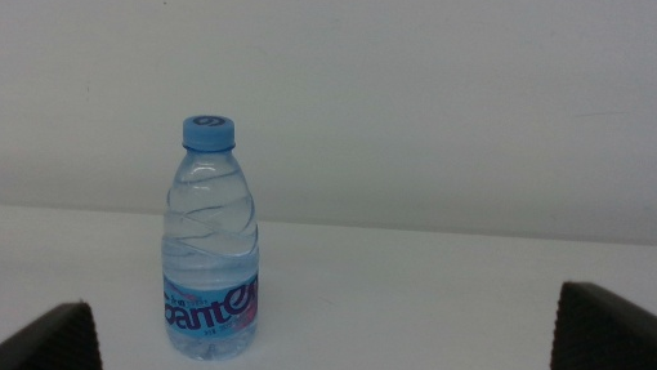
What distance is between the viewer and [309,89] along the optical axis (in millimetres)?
601

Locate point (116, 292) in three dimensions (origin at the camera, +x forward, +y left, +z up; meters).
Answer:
(0.463, 0.170, -0.086)

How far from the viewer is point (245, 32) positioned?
1.894ft

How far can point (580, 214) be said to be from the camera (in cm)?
66.4

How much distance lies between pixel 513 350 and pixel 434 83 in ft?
0.905

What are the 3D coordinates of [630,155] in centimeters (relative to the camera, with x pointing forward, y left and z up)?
(63.4, -31.9, 3.1)

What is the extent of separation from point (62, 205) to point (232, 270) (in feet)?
1.202

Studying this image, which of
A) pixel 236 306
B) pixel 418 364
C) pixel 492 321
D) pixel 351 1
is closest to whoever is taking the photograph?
pixel 236 306

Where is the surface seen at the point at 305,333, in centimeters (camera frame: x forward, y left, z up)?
(44.2, 1.7, -11.3)

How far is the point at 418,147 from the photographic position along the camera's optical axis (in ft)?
2.064

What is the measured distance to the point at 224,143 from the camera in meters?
0.350

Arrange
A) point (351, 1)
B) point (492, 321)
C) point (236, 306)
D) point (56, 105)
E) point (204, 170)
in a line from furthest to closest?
point (56, 105), point (351, 1), point (492, 321), point (236, 306), point (204, 170)

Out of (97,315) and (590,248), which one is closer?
(97,315)

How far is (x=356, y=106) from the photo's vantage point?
0.610 metres

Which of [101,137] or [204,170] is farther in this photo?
[101,137]

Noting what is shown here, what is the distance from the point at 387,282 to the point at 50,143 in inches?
15.32

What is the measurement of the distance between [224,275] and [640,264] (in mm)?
432

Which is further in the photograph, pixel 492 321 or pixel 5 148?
pixel 5 148

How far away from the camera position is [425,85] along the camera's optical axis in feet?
1.972

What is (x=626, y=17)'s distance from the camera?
1.884ft

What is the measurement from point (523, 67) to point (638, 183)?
0.623ft

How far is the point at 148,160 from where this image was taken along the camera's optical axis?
0.632 m

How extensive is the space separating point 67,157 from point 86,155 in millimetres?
22
